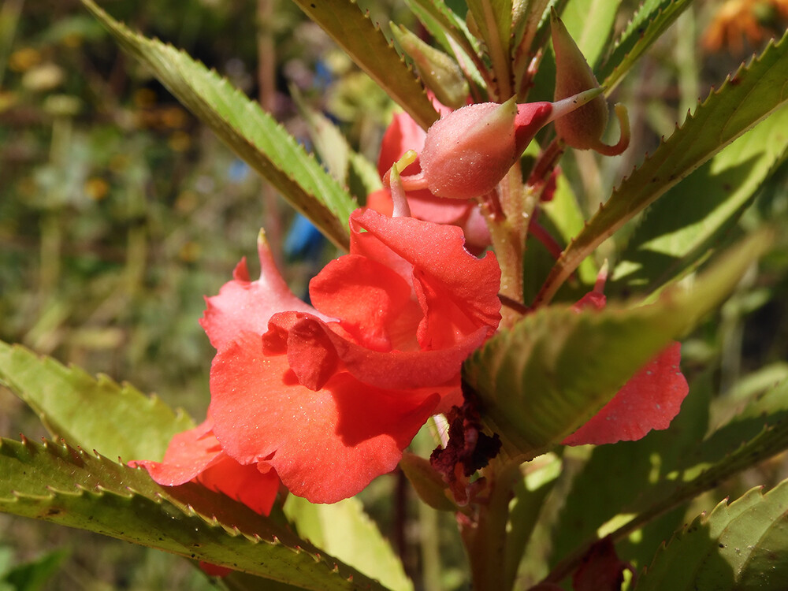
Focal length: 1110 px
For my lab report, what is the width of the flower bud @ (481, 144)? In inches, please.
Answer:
Around 0.4 in.
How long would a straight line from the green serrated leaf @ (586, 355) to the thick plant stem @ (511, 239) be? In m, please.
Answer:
Around 0.050 m.
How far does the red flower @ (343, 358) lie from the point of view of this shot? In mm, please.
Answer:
Around 121 mm.
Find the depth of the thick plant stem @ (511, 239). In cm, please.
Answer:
Around 15.4 cm.
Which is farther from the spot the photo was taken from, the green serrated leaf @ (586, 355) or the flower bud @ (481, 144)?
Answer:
The flower bud.
